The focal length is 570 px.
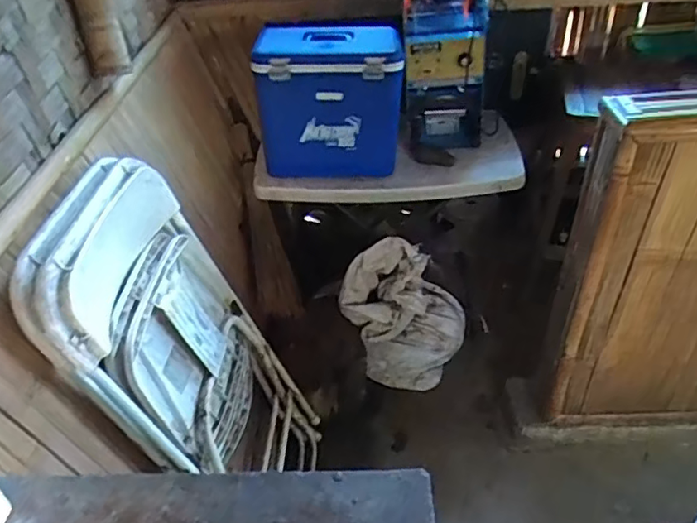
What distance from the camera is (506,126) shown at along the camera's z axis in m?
1.652

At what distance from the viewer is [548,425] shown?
5.014 feet

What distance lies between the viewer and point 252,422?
144.5cm

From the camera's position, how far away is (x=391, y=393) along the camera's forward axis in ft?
5.633

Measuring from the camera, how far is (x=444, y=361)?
1.713 m

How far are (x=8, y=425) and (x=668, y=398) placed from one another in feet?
4.849

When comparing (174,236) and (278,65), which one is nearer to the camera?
(174,236)

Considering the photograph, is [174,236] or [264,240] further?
[264,240]

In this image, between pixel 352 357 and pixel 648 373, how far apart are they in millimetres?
789

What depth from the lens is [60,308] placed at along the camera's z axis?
2.612ft

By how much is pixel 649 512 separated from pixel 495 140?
1.072 metres

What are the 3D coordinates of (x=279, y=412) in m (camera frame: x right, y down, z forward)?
(-0.186, 0.407, 1.547)

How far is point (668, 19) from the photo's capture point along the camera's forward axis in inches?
81.71

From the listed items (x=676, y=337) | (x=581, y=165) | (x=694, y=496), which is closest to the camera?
(x=676, y=337)

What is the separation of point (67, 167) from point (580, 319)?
3.685 ft

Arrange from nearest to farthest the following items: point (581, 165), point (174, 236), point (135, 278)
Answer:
point (135, 278), point (174, 236), point (581, 165)

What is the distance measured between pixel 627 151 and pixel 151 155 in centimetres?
101.5

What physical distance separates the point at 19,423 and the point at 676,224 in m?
1.180

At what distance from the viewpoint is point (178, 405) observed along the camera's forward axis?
1017 millimetres

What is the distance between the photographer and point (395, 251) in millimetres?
1593

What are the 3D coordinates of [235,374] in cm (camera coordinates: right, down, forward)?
(-23.9, 23.9, 121.6)

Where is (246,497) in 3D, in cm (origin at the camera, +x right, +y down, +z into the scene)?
(-10.5, 24.2, 58.8)

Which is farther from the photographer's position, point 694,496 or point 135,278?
point 694,496
